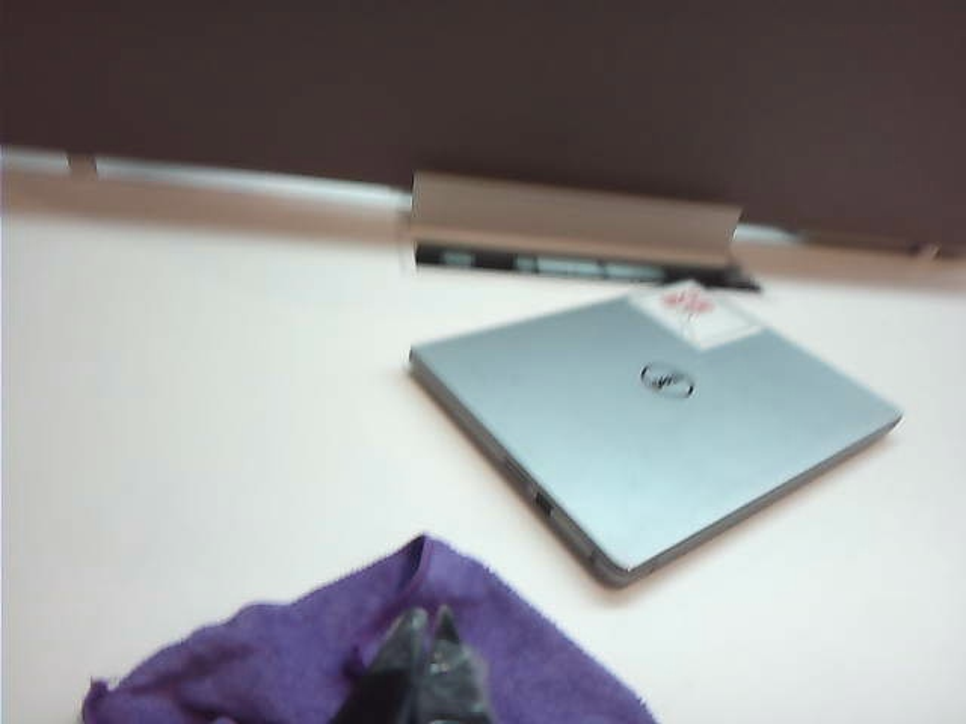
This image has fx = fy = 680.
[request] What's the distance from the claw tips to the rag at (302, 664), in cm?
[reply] Around 23.0 centimeters to the rag at (302, 664).
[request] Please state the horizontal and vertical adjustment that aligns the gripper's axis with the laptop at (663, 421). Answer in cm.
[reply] It's 12.3 centimeters right and 18.7 centimeters down.
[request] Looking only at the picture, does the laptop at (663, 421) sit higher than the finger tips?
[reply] Yes.
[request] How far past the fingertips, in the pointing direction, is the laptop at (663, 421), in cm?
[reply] That'd be 33.5 centimeters.
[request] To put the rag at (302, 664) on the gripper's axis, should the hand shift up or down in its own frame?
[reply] It's down in the gripper's frame.
